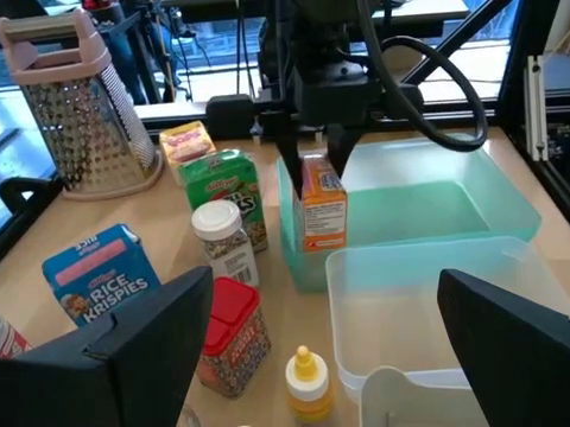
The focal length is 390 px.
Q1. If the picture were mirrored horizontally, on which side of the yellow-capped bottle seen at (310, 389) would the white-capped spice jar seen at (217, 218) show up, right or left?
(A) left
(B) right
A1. B

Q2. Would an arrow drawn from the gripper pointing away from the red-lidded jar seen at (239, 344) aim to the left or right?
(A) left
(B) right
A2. B

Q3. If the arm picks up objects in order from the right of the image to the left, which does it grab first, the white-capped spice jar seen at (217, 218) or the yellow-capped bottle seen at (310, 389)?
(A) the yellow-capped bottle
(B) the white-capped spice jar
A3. A

